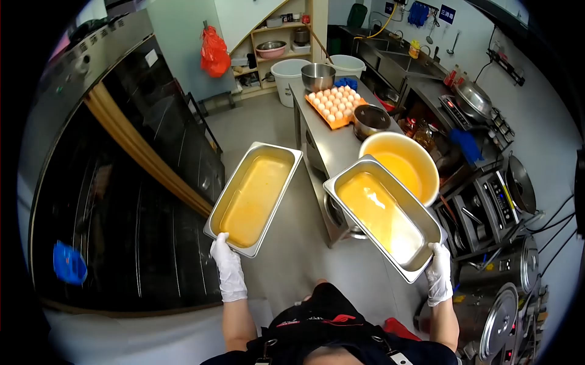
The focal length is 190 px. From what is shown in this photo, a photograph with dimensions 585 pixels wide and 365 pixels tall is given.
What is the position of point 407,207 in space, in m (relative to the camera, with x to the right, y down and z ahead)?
(0.282, 0.043, 0.459)

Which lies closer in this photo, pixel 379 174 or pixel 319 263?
pixel 379 174

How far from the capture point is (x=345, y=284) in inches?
46.44

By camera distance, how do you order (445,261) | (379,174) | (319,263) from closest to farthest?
(445,261) < (379,174) < (319,263)

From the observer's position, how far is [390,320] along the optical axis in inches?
40.24

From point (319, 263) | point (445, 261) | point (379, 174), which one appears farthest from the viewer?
point (319, 263)

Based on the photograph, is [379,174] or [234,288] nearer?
[234,288]

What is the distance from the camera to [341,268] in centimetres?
121.3

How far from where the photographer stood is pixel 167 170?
2.273 ft

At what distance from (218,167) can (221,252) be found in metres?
1.240

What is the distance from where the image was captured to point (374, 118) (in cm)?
78.1

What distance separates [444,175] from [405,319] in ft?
4.297

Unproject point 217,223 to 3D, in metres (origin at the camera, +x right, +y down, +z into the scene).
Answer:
(-0.244, 0.089, 0.485)

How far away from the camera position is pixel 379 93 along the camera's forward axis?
1.961 meters

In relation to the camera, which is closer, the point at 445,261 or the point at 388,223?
the point at 445,261

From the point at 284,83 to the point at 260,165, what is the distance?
171.4cm

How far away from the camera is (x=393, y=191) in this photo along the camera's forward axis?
1.556 feet

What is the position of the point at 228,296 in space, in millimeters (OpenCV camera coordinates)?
(-171, 238, 351)

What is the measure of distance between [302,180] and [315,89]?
74.4 cm

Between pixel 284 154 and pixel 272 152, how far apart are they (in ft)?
0.127

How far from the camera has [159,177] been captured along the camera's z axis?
25.35 inches

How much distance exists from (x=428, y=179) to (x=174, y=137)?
8.245 feet

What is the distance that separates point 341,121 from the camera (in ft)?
2.846
